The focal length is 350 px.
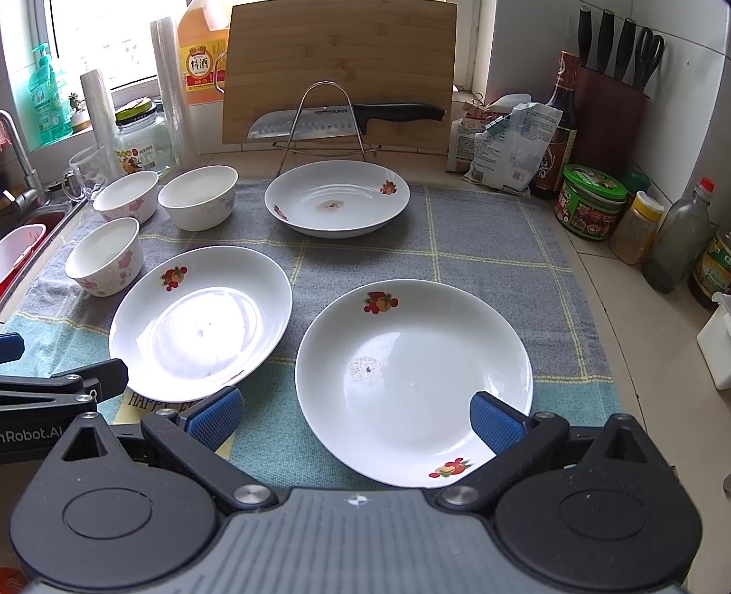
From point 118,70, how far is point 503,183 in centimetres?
90.5

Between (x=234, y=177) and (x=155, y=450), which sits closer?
(x=155, y=450)

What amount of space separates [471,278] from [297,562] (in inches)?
13.70

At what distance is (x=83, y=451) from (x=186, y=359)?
23.4 centimetres

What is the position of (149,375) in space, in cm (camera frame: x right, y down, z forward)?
(-18.4, 6.6, 25.6)

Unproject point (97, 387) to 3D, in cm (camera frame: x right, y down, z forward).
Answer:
(-11.7, 3.8, 11.8)

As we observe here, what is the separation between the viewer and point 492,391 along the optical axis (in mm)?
260

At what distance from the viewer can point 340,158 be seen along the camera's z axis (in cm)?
55.5

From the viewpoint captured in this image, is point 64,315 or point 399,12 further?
point 399,12

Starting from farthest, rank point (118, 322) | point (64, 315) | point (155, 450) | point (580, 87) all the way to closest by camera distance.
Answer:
point (580, 87) > point (64, 315) > point (118, 322) > point (155, 450)

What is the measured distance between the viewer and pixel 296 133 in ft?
1.568

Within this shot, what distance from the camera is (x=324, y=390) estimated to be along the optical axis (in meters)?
0.255

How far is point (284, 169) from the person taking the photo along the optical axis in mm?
534

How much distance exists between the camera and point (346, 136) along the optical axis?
480 millimetres

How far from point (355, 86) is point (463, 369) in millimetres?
413

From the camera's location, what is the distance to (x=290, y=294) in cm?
29.7

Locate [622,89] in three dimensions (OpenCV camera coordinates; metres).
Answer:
(0.374, -0.305, 0.344)

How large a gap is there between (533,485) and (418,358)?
9.28 inches

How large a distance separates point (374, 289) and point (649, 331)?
0.331 meters

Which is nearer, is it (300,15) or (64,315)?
(64,315)

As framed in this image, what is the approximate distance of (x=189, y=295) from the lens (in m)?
0.331

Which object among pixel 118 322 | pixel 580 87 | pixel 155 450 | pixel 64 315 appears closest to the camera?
pixel 155 450

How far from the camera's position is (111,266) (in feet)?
0.973
